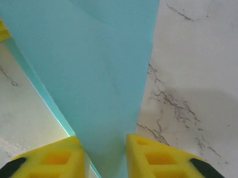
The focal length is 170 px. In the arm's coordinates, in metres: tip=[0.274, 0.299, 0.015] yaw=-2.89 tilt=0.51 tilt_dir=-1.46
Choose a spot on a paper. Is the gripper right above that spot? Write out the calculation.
Paper: at (91, 50)
Spot straight below the gripper: (109, 141)
Gap right in the image: about -0.010 m
Gap up in the image: about 0.050 m
Image right, in the arm's axes = (cos(yaw), sin(yaw)) = (cos(-2.89), sin(-2.89)) = (-0.969, -0.249)
Image up, in the arm's axes = (-sin(yaw), cos(yaw)) = (0.249, -0.969)
Move = gap right * image right + gap up * image up = -0.010 * (-0.969, -0.249) + 0.050 * (0.249, -0.969) = (0.022, -0.046) m
New position = tip + move = (0.274, 0.299) + (0.022, -0.046) = (0.296, 0.253) m
Distance to move = sqrt(0.022^2 + (-0.046)^2) = 0.051 m
Lined up (within 0.02 m)? 0.051 >= 0.02, so no
